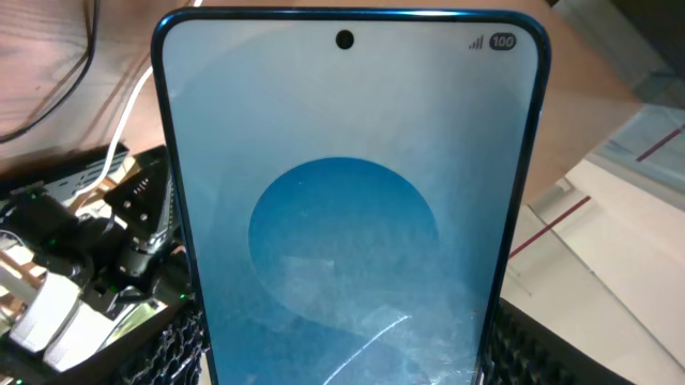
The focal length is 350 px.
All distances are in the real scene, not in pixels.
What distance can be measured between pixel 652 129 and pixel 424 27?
3.21 metres

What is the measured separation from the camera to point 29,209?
0.46 meters

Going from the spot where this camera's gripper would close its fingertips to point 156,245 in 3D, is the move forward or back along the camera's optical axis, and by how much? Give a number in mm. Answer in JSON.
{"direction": "forward", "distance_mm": 325}

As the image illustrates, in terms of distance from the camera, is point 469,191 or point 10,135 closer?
point 469,191

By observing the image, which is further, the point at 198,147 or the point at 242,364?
the point at 242,364

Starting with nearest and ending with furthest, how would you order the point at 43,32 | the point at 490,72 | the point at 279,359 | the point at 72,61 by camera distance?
the point at 490,72, the point at 279,359, the point at 43,32, the point at 72,61

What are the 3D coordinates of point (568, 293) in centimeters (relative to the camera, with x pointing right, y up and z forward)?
(192.1, -86.3, 295.7)

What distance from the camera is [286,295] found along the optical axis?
0.279 ft

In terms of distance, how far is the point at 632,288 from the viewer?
2532 mm

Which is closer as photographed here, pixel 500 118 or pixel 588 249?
pixel 500 118

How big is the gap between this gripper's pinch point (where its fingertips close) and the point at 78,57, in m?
0.47

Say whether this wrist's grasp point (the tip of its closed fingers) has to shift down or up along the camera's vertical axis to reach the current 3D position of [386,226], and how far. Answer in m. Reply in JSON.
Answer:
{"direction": "up", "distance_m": 0.026}

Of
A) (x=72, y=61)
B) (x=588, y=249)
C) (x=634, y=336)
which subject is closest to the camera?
(x=72, y=61)

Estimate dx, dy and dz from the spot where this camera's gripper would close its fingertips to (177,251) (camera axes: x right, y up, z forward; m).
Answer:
(-0.220, -0.044, 0.360)

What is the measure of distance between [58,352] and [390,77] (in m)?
0.66

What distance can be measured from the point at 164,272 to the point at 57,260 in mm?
134

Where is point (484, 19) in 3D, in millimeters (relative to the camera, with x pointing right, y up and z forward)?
(25, 31, 62)

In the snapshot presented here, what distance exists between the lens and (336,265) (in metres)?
0.08

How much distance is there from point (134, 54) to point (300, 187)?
20.67 inches

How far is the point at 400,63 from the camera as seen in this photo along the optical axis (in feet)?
0.21

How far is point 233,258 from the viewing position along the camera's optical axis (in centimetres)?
8.2

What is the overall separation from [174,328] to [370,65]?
2.78 inches

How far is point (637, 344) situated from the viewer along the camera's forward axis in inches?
96.25

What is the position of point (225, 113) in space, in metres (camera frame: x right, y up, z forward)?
(-0.024, 0.016, 0.070)

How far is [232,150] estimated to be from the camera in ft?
0.24

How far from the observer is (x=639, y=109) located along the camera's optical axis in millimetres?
770

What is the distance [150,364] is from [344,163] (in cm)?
5.6
